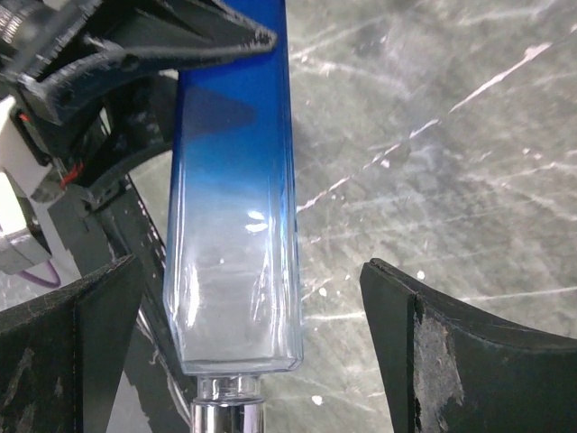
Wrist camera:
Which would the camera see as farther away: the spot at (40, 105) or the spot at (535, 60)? Farther: the spot at (535, 60)
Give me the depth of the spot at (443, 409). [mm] The depth is 82 millimetres.
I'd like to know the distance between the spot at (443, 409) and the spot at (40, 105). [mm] approx 182 millimetres
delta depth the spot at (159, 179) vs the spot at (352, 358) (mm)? Looks like 75 millimetres.
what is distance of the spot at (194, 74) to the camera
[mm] The depth is 202 millimetres.
